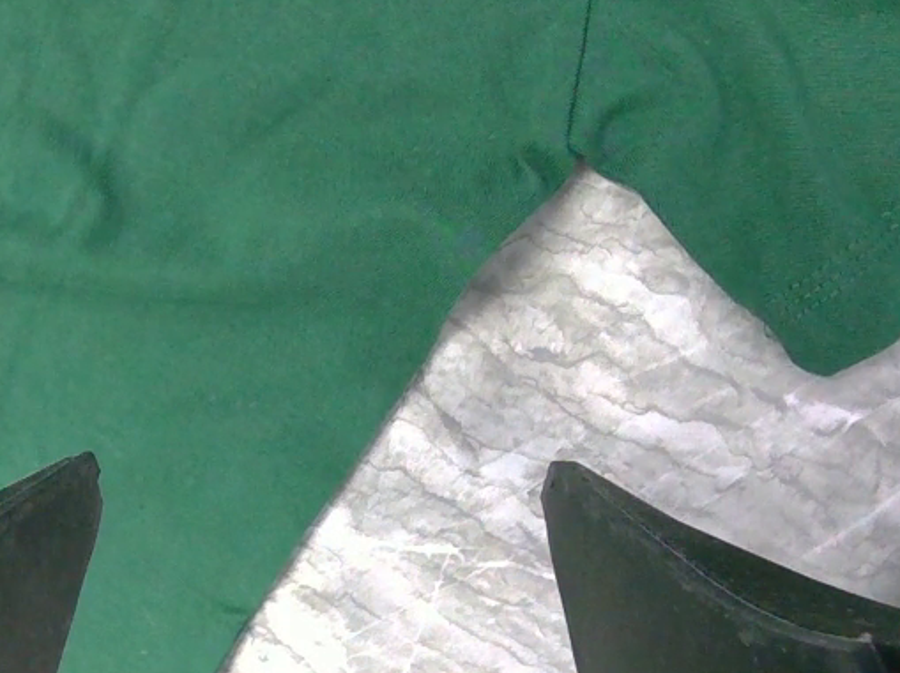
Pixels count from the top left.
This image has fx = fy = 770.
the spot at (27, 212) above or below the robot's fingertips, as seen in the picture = above
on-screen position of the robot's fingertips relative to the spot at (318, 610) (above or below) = above
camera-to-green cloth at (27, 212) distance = 21.9 centimetres
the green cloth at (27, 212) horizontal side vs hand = left
